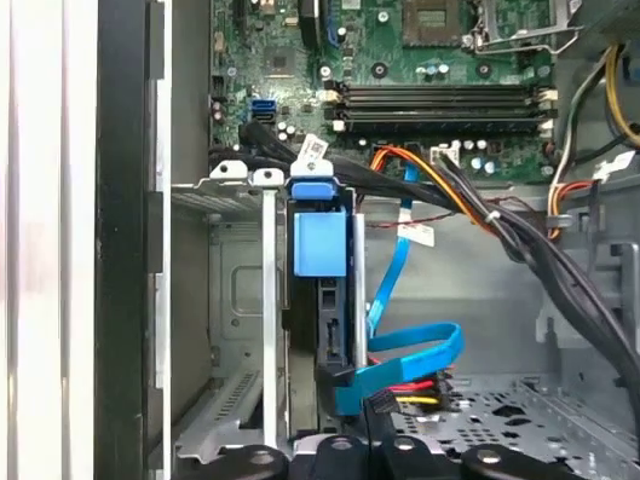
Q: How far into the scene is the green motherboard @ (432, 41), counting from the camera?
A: 33.7 centimetres
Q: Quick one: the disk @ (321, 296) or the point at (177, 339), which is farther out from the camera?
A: The point at (177, 339)
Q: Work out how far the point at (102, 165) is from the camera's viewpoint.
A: 18.2 centimetres
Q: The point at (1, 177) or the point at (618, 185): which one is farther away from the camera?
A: The point at (1, 177)
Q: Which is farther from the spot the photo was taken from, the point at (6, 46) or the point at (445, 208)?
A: The point at (6, 46)
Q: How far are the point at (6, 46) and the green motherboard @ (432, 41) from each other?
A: 32.2 centimetres
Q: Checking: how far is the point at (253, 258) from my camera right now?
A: 35.3 centimetres
